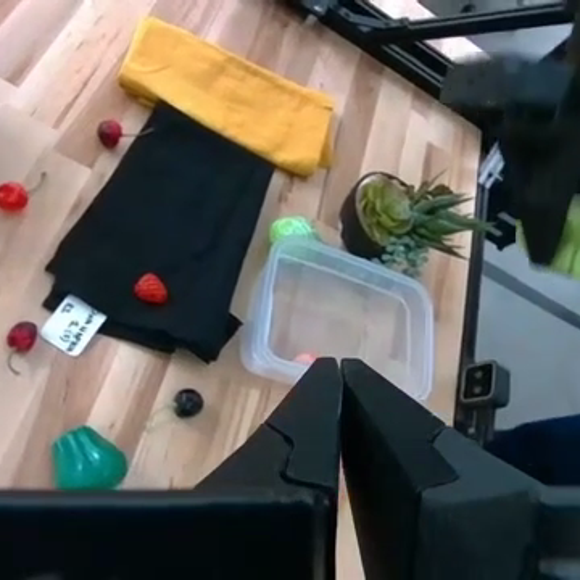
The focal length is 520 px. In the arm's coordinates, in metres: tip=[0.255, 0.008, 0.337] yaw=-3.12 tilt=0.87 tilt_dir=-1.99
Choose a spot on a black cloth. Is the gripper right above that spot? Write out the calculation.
Black cloth: pixel (168, 226)
Spot straight below the gripper: (105, 487)
Gap right in the image ≈ 0.023 m
Gap up in the image ≈ 0.234 m
Image right, in the arm's axes = (cos(yaw), sin(yaw)) = (cos(-3.12), sin(-3.12)) = (-1.000, -0.022)
Image up, in the arm's axes = (-sin(yaw), cos(yaw)) = (0.022, -1.000)
Move = gap right × image right + gap up × image up = 0.023 × (-1.000, -0.022) + 0.234 × (0.022, -1.000) = (-0.018, -0.235) m
Target = tip + move = (0.255, 0.008) + (-0.018, -0.235) = (0.237, -0.227) m
Distance to move = √((-0.018)² + (-0.235)²) = 0.236 m
Lined up (within 0.02 m)? 0.236 ≥ 0.02, so no
